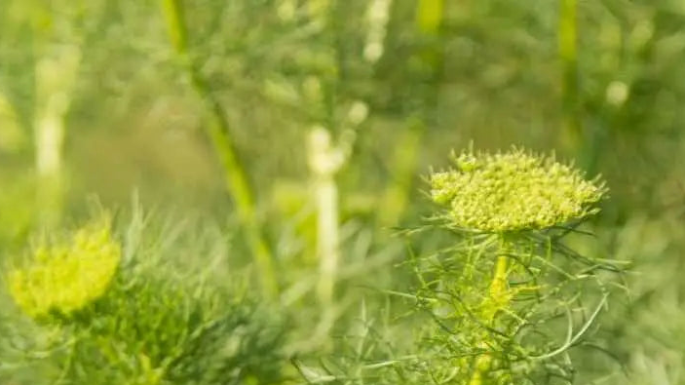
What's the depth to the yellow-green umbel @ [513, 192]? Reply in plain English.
About 56 cm.
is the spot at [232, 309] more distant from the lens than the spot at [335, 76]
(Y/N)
N
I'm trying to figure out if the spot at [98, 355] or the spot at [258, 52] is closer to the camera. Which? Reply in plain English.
The spot at [98, 355], it seems.
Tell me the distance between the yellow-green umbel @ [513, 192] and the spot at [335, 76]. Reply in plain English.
Looks like 28 cm.
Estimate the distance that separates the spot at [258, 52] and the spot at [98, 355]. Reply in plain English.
Roughly 17 cm.
